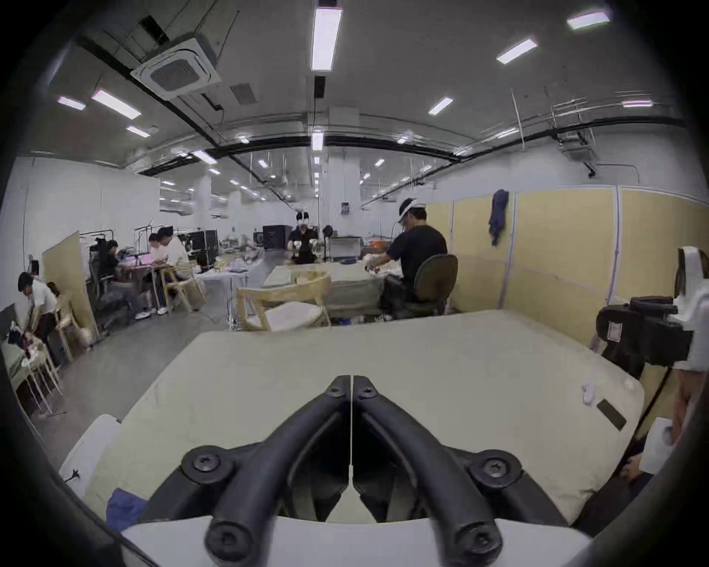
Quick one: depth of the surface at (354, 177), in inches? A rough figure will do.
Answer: Maybe 244 in.
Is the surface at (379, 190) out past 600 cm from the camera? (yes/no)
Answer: yes
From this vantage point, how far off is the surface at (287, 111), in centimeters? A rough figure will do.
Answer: Depth: 506 cm.
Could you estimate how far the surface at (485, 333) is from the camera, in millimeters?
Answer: Maybe 937 mm.
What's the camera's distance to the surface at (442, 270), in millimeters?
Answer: The depth is 1512 mm.
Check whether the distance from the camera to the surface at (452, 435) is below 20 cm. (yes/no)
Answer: no
